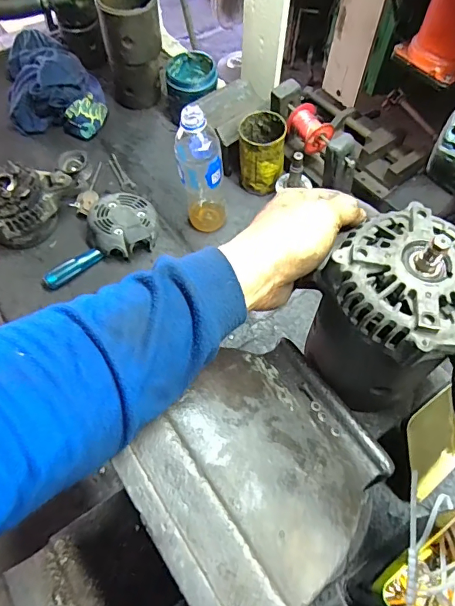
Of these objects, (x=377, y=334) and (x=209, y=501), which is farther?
(x=377, y=334)

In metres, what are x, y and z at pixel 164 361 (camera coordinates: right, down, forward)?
(-0.039, 0.036, 0.272)

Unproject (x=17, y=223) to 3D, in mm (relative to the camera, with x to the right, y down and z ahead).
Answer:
(-319, -122, 673)

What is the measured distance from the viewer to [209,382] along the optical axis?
13.36 inches

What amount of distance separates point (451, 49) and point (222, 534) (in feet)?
2.692

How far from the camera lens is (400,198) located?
975mm

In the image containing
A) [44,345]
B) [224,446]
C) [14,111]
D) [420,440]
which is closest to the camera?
[44,345]

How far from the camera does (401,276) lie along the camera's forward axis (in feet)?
0.987

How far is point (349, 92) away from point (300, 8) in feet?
4.101

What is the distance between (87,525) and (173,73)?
2.458 ft

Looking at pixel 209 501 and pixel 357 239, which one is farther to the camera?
pixel 357 239

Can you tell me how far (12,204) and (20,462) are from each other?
53.1 centimetres

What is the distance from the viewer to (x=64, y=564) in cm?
36.0

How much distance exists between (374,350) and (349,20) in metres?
1.074

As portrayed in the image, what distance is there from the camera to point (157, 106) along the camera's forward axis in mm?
877

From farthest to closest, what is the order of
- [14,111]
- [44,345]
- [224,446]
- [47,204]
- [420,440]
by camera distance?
[14,111] > [47,204] > [420,440] > [224,446] > [44,345]

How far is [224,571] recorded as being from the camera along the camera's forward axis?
10.25 inches

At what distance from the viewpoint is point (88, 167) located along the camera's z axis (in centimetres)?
78.5

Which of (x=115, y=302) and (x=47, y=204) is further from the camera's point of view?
(x=47, y=204)

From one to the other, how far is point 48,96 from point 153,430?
0.734m

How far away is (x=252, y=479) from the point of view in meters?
0.297

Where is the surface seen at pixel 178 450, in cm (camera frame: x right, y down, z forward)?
(-3.3, 9.9, 29.7)

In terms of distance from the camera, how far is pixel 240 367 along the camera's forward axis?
365 millimetres
